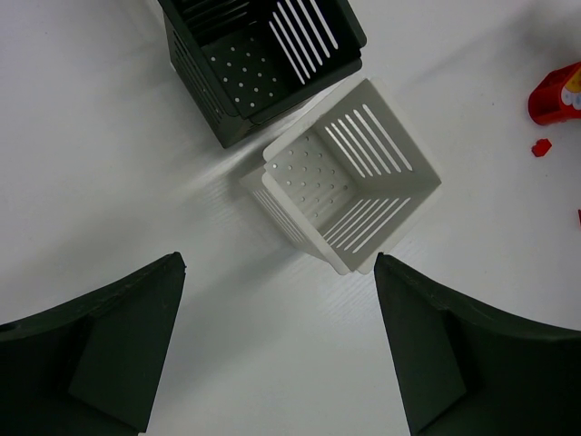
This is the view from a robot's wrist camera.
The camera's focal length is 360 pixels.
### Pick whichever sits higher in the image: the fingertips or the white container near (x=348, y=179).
The white container near (x=348, y=179)

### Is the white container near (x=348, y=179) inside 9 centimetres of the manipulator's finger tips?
No

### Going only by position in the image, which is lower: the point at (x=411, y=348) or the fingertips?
The point at (x=411, y=348)

